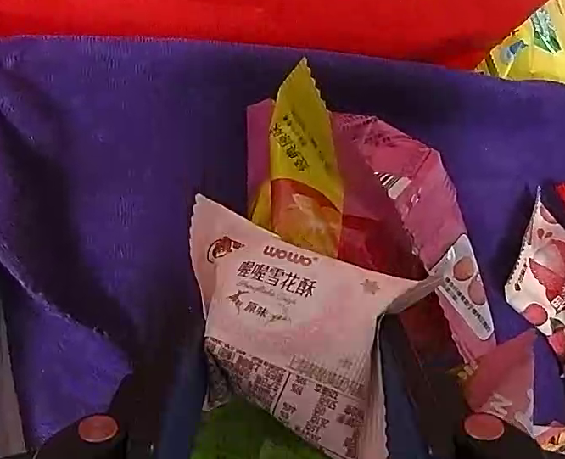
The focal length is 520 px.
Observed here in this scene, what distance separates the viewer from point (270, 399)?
10.8cm

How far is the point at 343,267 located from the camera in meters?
0.117

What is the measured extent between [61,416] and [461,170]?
7.79 inches

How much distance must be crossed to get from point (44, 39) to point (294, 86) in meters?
0.090

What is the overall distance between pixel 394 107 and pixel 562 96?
0.377ft

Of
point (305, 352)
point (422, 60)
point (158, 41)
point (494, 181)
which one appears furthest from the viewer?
point (494, 181)

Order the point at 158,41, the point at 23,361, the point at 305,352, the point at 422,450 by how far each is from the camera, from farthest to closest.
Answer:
the point at 158,41 → the point at 23,361 → the point at 305,352 → the point at 422,450

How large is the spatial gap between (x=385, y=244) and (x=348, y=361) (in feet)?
0.142

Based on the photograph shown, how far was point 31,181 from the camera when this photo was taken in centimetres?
15.1

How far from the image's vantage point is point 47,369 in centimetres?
14.1

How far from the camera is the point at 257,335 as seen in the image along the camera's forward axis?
0.362 ft

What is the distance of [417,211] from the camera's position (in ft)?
0.470

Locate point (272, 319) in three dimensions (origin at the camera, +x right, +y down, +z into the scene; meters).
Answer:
(-0.002, 0.019, 0.112)

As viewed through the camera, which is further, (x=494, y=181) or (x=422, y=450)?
(x=494, y=181)

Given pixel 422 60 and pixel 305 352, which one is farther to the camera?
pixel 422 60

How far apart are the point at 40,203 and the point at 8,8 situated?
2.75 inches

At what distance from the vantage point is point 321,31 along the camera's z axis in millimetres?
194

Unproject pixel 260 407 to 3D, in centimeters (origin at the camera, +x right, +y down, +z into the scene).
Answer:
(-0.5, 3.9, 11.0)

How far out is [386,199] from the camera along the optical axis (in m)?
0.141

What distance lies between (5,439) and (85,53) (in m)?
0.126

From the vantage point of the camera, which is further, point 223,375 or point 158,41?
point 158,41

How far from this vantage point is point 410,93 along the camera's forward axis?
0.220 meters

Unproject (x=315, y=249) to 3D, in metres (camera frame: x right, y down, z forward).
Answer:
(0.009, 0.005, 0.140)
